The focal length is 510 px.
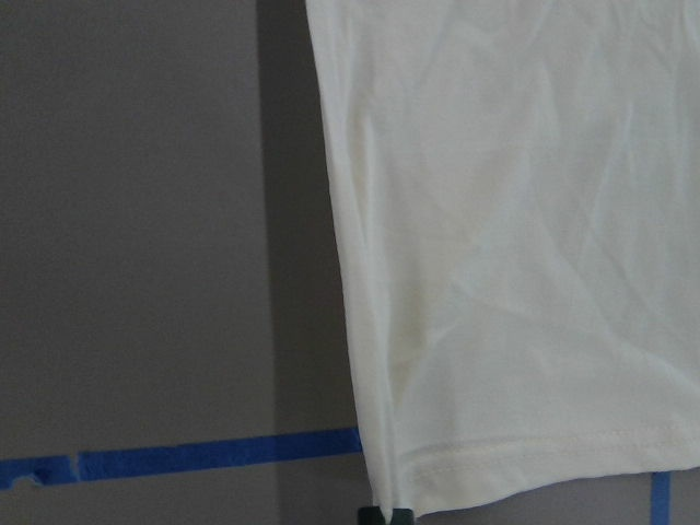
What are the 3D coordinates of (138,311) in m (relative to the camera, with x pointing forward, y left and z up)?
(0.179, 0.075, -0.016)

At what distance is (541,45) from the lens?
0.21m

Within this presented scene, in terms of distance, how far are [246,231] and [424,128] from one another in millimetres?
80

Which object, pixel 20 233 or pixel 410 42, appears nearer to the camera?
pixel 20 233

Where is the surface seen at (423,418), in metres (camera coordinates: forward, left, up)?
(0.201, -0.029, -0.060)

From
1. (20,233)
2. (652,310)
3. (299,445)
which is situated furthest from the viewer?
(652,310)

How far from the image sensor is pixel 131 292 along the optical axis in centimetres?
17.9

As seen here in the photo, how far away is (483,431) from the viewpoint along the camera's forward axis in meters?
0.21

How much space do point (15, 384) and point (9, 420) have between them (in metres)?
0.01

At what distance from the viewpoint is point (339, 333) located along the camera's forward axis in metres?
0.19

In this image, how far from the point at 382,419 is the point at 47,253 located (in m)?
0.13

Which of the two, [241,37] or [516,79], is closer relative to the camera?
[241,37]

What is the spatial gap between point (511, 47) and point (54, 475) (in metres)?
0.24

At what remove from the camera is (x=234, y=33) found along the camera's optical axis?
0.596 ft

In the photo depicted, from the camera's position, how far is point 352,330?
176mm

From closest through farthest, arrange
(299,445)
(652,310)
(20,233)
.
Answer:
(20,233) → (299,445) → (652,310)

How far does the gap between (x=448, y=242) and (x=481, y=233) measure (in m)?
0.01

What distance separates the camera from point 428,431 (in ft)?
0.66

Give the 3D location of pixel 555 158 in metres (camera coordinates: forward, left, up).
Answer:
(0.215, -0.086, 0.045)

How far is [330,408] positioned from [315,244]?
0.207ft

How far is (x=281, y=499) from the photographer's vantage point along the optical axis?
19.2 centimetres

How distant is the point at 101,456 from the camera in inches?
7.00
